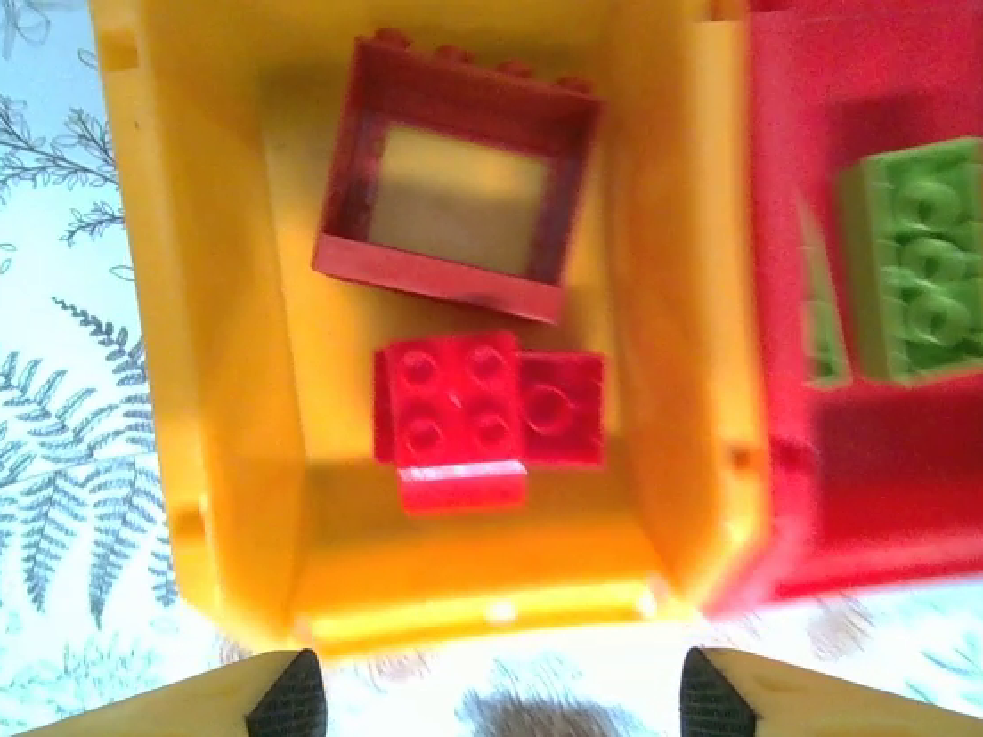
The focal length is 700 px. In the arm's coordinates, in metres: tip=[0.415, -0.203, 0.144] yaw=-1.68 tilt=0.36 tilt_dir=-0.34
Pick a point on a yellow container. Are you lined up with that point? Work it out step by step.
Yellow container: at (180, 356)
Spot straight below the gripper: (464, 502)
Offset right in the image ≈ -0.056 m
Offset up in the image ≈ 0.045 m
Image right, in the arm's axes = (cos(yaw), sin(yaw)) = (cos(-1.68), sin(-1.68)) = (-0.109, -0.994)
Image up, in the arm's axes = (-sin(yaw), cos(yaw)) = (0.994, -0.109)
Move = offset right · image right + offset up · image up = -0.056 · (-0.109, -0.994) + 0.045 · (0.994, -0.109) = (0.051, 0.051) m
New position = tip + move = (0.415, -0.203) + (0.051, 0.051) = (0.466, -0.152) m
Distance to move = √(0.051² + 0.051²) = 0.072 m
Lined up (within 0.02 m)? 0.072 ≥ 0.02, so no
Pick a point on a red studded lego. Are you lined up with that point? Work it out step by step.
Red studded lego: at (483, 406)
Spot straight below the gripper: (464, 502)
Offset right in the image ≈ 0.004 m
Offset up in the image ≈ 0.032 m
Image right, in the arm's axes = (cos(yaw), sin(yaw)) = (cos(-1.68), sin(-1.68)) = (-0.109, -0.994)
Image up, in the arm's axes = (-sin(yaw), cos(yaw)) = (0.994, -0.109)
Move = offset right · image right + offset up · image up = 0.004 · (-0.109, -0.994) + 0.032 · (0.994, -0.109) = (0.031, -0.007) m
New position = tip + move = (0.415, -0.203) + (0.031, -0.007) = (0.446, -0.210) m
Distance to move = √(0.031² + (-0.007)²) = 0.032 m
Lined up (within 0.02 m)? 0.032 ≥ 0.02, so no
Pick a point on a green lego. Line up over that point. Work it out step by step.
Green lego: at (923, 260)
Spot straight below the gripper: (464, 502)
Offset right in the image ≈ 0.132 m
Offset up in the image ≈ 0.069 m
Image right, in the arm's axes = (cos(yaw), sin(yaw)) = (cos(-1.68), sin(-1.68)) = (-0.109, -0.994)
Image up, in the arm's axes = (-sin(yaw), cos(yaw)) = (0.994, -0.109)
Move = offset right · image right + offset up · image up = 0.132 · (-0.109, -0.994) + 0.069 · (0.994, -0.109) = (0.054, -0.139) m
New position = tip + move = (0.415, -0.203) + (0.054, -0.139) = (0.469, -0.342) m
Distance to move = √(0.054² + (-0.139)²) = 0.149 m
Lined up already (within 0.02 m)? 0.149 ≥ 0.02, so no
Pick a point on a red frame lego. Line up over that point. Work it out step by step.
Red frame lego: at (458, 180)
Spot straight below the gripper: (464, 502)
Offset right in the image ≈ 0.001 m
Offset up in the image ≈ 0.096 m
Image right, in the arm's axes = (cos(yaw), sin(yaw)) = (cos(-1.68), sin(-1.68)) = (-0.109, -0.994)
Image up, in the arm's axes = (-sin(yaw), cos(yaw)) = (0.994, -0.109)
Move = offset right · image right + offset up · image up = 0.001 · (-0.109, -0.994) + 0.096 · (0.994, -0.109) = (0.095, -0.011) m
New position = tip + move = (0.415, -0.203) + (0.095, -0.011) = (0.510, -0.214) m
Distance to move = √(0.095² + (-0.011)²) = 0.096 m
Lined up already (within 0.02 m)? 0.096 ≥ 0.02, so no
